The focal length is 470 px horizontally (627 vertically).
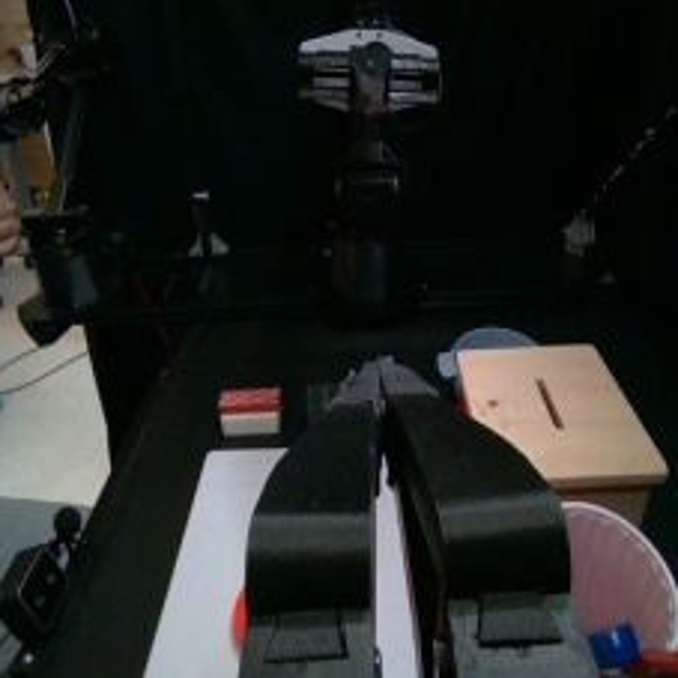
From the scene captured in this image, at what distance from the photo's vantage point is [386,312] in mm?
763

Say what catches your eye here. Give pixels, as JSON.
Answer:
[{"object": "pale wooden box", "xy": [563, 416]}]

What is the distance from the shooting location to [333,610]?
72 millimetres

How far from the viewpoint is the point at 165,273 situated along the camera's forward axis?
0.90 m

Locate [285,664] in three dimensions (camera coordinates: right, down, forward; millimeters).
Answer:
(-8, 35, 68)

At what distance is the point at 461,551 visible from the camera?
0.07 metres

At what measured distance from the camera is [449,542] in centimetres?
7.2

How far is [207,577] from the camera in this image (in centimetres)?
46.2

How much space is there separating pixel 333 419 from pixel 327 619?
0.119 feet

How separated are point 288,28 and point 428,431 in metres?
0.82

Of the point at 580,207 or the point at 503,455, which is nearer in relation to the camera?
the point at 503,455

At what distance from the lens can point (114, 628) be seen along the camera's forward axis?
433 mm

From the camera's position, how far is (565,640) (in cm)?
6.7

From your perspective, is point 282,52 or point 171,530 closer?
point 171,530

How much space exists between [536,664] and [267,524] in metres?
0.04

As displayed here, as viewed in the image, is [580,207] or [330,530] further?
[580,207]

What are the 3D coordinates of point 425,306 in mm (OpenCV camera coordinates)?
(151, -43, 808)
